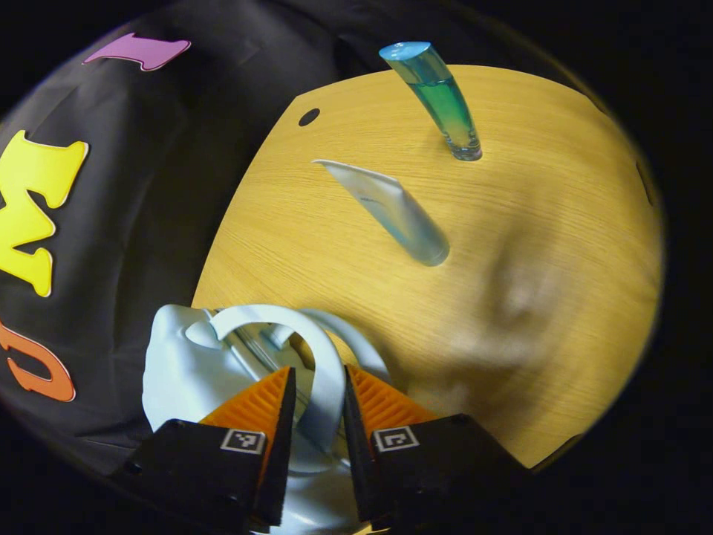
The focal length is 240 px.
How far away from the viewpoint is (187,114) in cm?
27.7

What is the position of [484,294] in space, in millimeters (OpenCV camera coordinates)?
(107, 24, 173)

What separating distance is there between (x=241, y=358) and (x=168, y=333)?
61mm

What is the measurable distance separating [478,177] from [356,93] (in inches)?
12.64

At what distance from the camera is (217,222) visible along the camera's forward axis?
1.418 ft

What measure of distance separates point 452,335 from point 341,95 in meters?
0.496

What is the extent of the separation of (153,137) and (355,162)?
387mm

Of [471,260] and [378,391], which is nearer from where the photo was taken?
[378,391]

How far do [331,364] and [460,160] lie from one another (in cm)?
24.6

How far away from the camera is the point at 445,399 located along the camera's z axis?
0.532 ft

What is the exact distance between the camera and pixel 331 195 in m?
0.299

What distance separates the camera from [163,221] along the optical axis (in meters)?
0.333

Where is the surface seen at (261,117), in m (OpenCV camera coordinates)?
(-0.201, -0.400, 0.406)

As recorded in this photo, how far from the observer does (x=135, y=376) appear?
324mm

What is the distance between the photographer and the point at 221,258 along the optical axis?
40.8 centimetres

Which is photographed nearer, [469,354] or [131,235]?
[469,354]

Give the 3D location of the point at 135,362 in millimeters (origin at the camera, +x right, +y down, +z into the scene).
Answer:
(-513, 266, 327)

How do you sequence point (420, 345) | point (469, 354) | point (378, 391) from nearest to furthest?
point (378, 391) < point (469, 354) < point (420, 345)

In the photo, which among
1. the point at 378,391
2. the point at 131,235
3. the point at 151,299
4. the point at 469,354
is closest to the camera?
the point at 378,391

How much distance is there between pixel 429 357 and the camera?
0.598ft

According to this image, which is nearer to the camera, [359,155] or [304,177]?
[359,155]

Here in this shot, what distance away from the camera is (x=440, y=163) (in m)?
0.227

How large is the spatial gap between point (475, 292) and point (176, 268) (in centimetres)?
51.3
